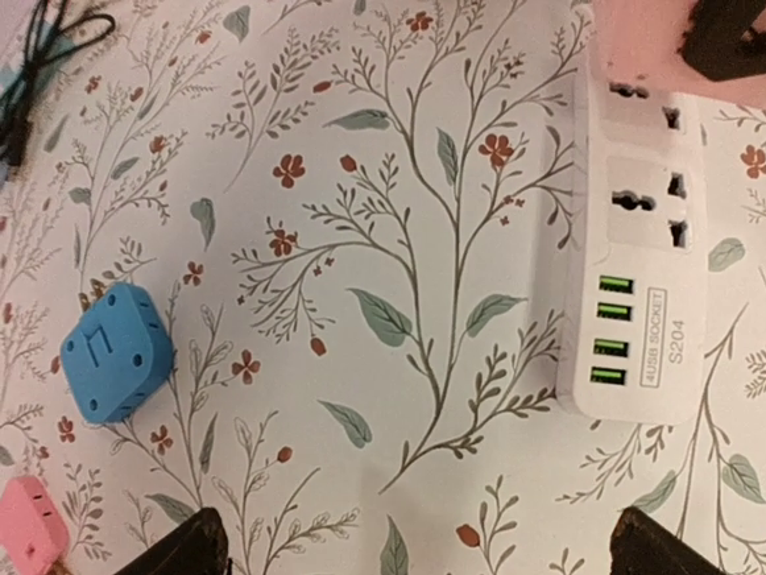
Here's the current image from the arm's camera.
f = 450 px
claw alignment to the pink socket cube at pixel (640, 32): Right: 5.7 centimetres and up: 11.3 centimetres.
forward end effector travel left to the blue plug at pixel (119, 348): 9.6 centimetres.
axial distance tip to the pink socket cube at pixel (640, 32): 5.2 centimetres.
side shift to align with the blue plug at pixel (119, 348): Left: 14.4 centimetres.
